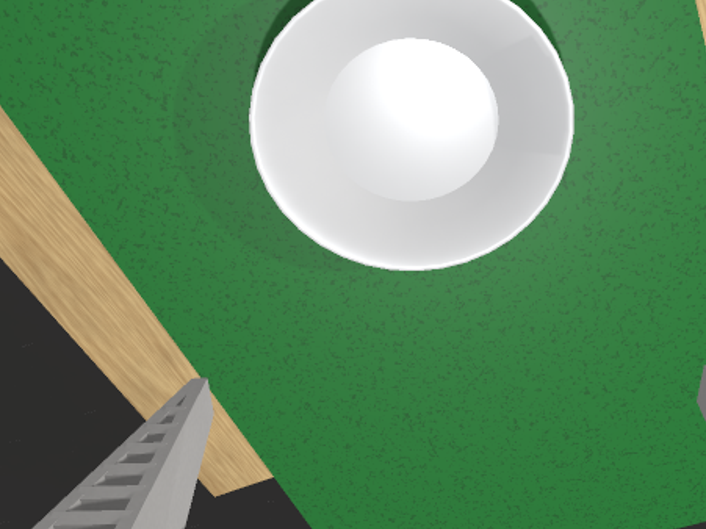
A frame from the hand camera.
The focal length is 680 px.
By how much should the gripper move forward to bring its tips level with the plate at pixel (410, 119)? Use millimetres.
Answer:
For the fingertips to be even with the plate at pixel (410, 119), the arm must advance 222 millimetres.
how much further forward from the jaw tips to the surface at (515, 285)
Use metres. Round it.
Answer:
Moving straight along its axis, the tool tip reaches the level of the surface at (515, 285) after 0.23 metres.
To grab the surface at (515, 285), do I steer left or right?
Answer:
The surface at (515, 285) lies to the gripper's right.
